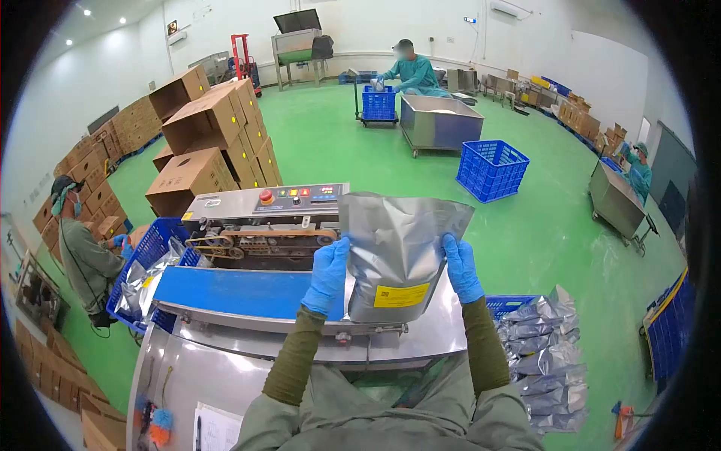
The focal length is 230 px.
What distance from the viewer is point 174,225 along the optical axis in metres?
1.003

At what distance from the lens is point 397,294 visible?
0.400 m

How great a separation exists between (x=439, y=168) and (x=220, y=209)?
2.097 meters

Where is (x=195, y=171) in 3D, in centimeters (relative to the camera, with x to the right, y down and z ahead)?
(-72.1, -27.0, 86.8)

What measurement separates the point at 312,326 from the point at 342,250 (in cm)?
13.9

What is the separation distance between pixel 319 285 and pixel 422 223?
0.194 meters

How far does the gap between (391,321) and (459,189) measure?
179.7cm

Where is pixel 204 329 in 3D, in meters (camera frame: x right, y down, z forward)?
(-0.513, 0.345, 0.635)

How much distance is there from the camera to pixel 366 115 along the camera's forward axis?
3143 millimetres

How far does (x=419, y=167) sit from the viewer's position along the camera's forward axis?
7.874ft

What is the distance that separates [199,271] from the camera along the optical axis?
59.5 cm

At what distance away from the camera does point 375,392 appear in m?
0.867

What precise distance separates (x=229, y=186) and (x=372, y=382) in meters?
1.226

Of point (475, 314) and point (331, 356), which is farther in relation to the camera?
point (331, 356)

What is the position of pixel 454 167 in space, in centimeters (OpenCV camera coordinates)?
(101.1, -61.8, 205.6)

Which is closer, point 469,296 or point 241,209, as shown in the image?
point 469,296

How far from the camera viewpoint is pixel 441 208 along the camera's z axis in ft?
1.149

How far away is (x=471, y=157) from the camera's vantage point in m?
1.778

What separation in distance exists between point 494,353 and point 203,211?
84.7cm

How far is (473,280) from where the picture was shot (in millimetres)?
380
